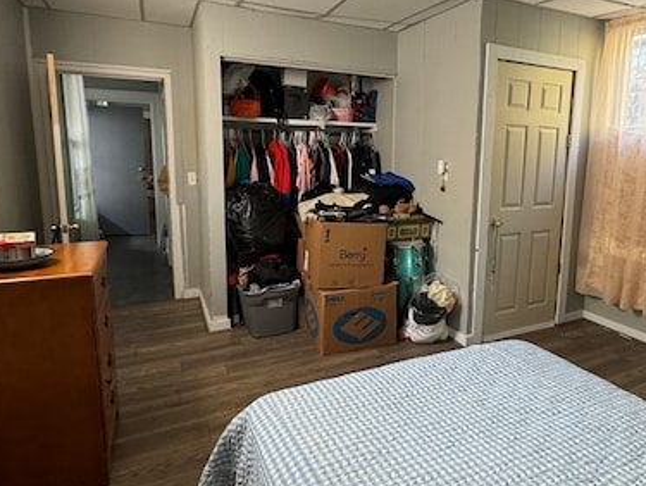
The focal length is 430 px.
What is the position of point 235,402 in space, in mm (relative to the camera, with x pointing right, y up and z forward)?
(-468, -892, 2599)

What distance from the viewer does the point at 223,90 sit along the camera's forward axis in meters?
3.57

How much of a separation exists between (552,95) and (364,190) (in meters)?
1.66

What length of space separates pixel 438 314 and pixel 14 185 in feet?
9.71

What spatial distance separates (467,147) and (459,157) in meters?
0.12

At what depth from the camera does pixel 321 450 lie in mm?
1253

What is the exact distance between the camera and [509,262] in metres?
3.21

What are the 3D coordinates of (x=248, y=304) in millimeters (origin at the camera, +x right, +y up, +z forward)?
(-524, -446, 3401)

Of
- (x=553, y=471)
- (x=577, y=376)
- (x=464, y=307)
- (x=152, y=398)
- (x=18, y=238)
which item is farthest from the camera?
(x=464, y=307)

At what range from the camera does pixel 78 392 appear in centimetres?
188

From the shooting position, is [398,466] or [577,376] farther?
[577,376]

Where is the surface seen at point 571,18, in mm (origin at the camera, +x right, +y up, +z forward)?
(1902, 1717, 2944)

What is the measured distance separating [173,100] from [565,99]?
10.9 feet

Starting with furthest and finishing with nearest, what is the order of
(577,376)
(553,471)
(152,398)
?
(152,398)
(577,376)
(553,471)

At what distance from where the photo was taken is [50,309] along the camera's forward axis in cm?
179

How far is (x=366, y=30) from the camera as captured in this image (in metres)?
3.55

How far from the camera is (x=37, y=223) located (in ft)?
11.8

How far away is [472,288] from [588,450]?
1.94 meters

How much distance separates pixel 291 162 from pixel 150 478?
2.43m

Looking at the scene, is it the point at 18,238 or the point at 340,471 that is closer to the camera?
the point at 340,471

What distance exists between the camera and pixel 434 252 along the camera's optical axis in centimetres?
342

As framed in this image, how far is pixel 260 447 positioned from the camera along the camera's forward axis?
1.34 metres

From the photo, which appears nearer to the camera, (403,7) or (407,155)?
(403,7)
